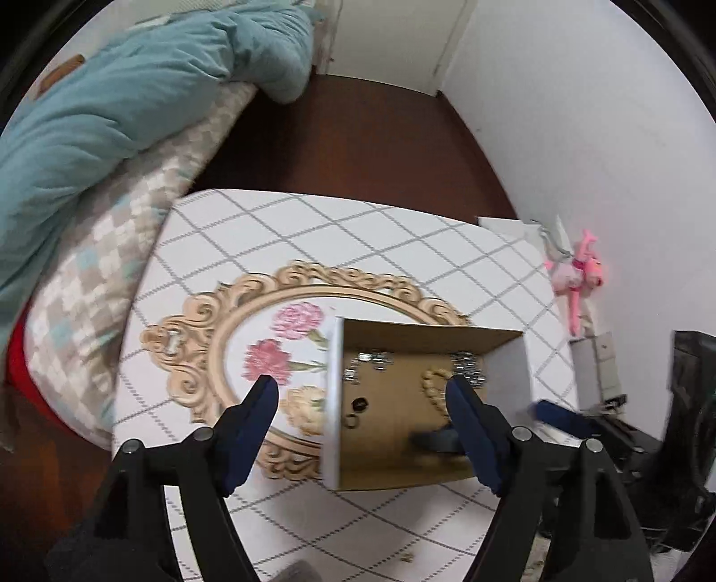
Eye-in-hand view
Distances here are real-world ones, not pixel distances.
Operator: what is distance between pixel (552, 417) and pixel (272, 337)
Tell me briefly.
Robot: My estimate is 0.249 meters.
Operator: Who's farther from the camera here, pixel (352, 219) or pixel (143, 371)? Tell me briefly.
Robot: I think pixel (352, 219).
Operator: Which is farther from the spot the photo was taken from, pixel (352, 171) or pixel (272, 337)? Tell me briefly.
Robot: Pixel (352, 171) is more distant.
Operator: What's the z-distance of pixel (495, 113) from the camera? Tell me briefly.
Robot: That's 1.053 meters.
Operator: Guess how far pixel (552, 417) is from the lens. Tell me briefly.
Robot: 0.160 meters from the camera.
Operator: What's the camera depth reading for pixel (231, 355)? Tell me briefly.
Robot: Estimated at 0.225 meters.
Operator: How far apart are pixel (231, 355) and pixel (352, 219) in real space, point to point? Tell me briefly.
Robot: Somewhere around 0.205 meters.
